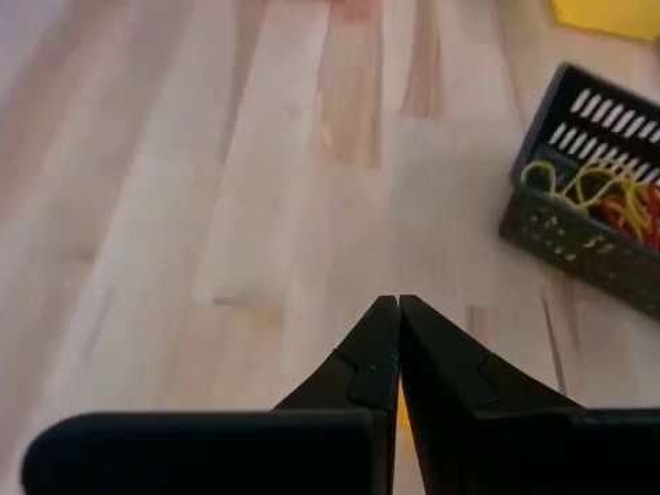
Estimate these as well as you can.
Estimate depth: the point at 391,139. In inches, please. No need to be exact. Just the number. 11
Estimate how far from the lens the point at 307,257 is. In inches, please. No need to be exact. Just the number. 9
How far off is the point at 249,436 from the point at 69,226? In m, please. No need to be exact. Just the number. 0.22
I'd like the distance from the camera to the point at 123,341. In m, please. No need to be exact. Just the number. 0.19
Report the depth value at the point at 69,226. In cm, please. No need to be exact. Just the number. 22
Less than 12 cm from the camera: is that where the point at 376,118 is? No.
